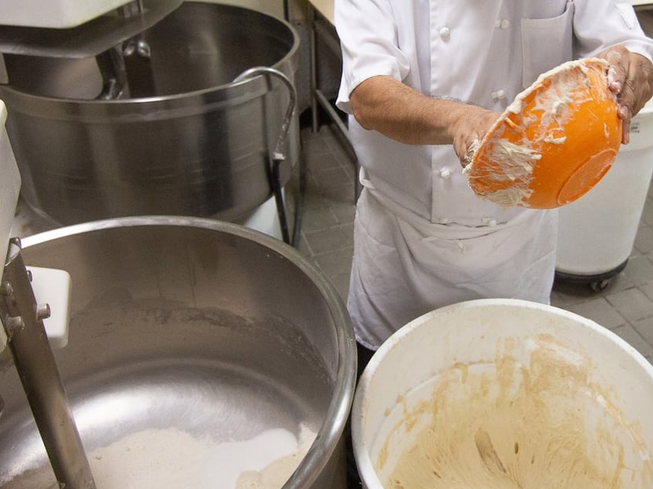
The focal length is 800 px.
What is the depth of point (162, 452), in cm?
160.0
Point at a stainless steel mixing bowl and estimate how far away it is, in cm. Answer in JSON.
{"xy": [159, 124], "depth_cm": 193.0}
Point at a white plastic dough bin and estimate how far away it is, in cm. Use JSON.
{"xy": [616, 197], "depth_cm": 240.6}
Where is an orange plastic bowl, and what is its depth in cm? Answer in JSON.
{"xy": [550, 139], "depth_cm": 121.1}
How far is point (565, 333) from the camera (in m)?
1.539
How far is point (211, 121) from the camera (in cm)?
199.1
